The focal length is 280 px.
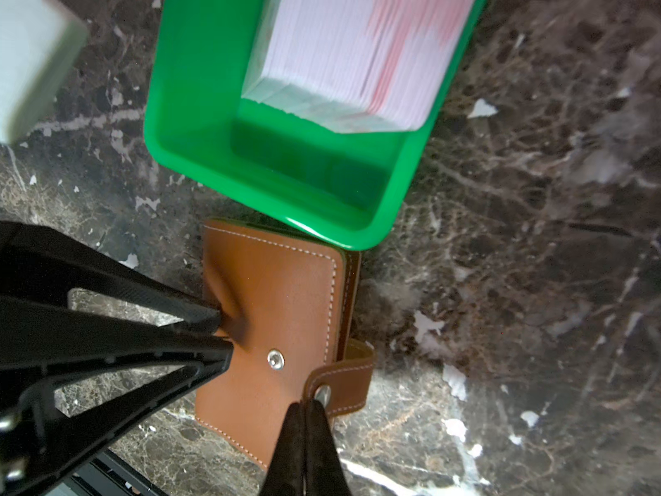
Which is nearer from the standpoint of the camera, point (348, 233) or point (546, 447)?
point (348, 233)

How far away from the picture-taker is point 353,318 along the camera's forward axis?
12.9 centimetres

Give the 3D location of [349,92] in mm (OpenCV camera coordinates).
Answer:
(5, -39, 76)

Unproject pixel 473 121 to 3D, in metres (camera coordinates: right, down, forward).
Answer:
(0.052, -0.043, 0.109)

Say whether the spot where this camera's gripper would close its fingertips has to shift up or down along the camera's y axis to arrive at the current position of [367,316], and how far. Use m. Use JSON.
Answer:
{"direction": "up", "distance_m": 0.025}

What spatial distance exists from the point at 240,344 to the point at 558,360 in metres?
0.127

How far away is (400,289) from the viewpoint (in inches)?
4.81

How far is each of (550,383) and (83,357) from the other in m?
0.158

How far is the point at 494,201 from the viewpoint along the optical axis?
0.110 metres

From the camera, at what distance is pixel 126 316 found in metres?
0.167

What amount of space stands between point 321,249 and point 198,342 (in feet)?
0.190

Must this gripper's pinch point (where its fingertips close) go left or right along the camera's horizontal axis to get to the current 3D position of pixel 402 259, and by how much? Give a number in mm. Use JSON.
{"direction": "right", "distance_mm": 40}

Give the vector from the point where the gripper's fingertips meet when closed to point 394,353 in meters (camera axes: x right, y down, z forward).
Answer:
(0.038, -0.010, 0.034)

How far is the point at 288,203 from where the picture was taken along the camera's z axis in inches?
3.51

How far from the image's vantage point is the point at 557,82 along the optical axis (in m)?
0.103

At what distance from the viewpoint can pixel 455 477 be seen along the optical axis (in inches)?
4.91

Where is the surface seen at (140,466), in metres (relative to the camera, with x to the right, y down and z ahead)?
(-0.136, 0.146, 0.179)

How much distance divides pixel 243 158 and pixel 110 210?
10.0 cm

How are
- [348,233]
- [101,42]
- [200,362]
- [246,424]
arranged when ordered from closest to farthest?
1. [348,233]
2. [200,362]
3. [246,424]
4. [101,42]

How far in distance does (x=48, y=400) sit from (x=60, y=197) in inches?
6.09

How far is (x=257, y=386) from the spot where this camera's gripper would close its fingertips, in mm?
37

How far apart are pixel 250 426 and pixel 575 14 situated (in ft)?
0.619

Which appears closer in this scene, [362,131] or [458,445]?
[362,131]

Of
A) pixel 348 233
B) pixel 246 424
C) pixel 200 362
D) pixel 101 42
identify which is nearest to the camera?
pixel 348 233

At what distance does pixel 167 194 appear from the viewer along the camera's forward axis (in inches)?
5.81

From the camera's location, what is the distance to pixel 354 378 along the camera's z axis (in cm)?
10.4

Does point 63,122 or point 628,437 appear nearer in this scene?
point 628,437
